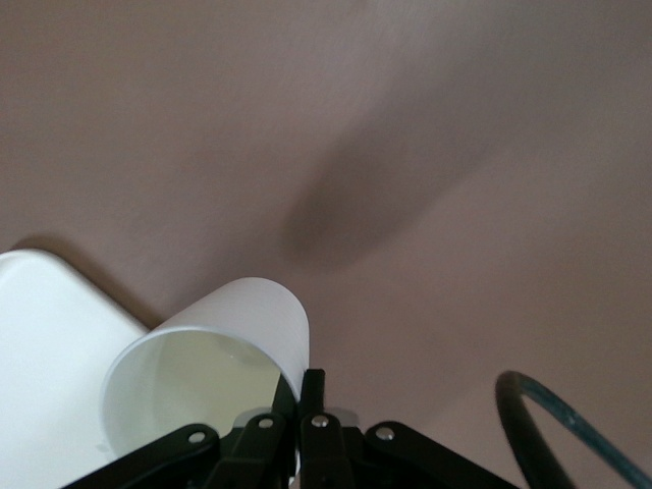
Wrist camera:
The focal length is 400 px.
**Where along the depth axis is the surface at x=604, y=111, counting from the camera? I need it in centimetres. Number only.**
25

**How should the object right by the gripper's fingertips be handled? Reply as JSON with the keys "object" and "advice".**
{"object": "white cup", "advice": "Hold it gently by the rim or the side and avoid squeezing hard."}

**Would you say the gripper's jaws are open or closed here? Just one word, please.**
Closed

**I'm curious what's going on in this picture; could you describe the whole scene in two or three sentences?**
Black gripper fingers meet at the rim of a white cup whose open end faces the camera. A smooth white object with a rounded corner is on the left, and a dark curved cable or tube is at the lower right. Behind them is a plain brownish surface with soft shadows.

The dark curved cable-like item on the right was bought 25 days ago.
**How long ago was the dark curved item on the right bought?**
25 days ago

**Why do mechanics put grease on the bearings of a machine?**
Grease reduces friction and wear so the parts turn smoothly and last longer.

